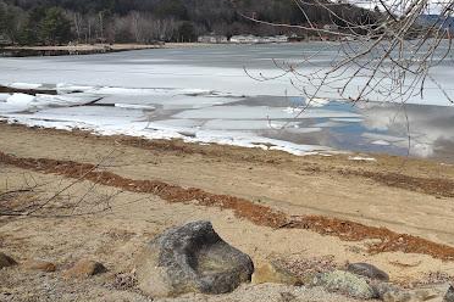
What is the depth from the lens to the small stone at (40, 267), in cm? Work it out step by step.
Opposite edges: (24, 264), (56, 267)
Physical size across the line of sight: about 32.3 cm
Size in the image = sqrt((56 - 24)^2 + (267 - 264)^2) = 32 px
Focal length: about 580 px
Distance = focal length * physical size / size in the image = 580 * 32.3 / 32 = 585.4 cm
